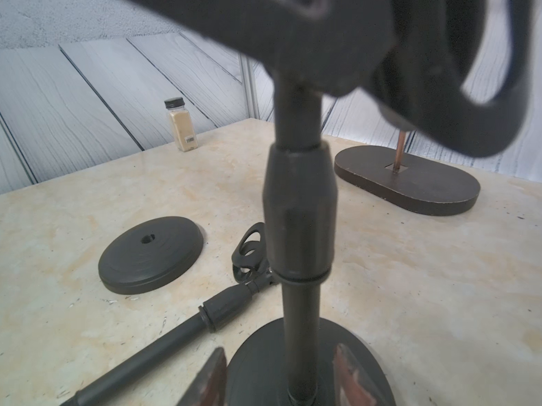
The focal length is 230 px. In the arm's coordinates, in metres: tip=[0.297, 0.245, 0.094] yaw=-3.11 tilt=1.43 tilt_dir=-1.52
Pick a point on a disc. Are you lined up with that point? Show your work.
Disc: pixel (155, 251)
Going straight down, the gripper lands at: (283, 350)
Error right in the picture: about -0.148 m
Error up in the picture: about 0.141 m
Picture right, in the arm's axes = (cos(yaw), sin(yaw)) = (cos(-3.11), sin(-3.11)) = (-1.000, -0.032)
Picture up, in the arm's axes = (-sin(yaw), cos(yaw)) = (0.032, -1.000)
Move = error right * picture right + error up * picture up = -0.148 * (-1.000, -0.032) + 0.141 * (0.032, -1.000) = (0.153, -0.136) m
Goal = tip + move = (0.297, 0.245) + (0.153, -0.136) = (0.450, 0.109) m
Distance to move = sqrt(0.153^2 + (-0.136)^2) = 0.205 m
Lined up (within 0.02 m)? 0.205 >= 0.02, so no
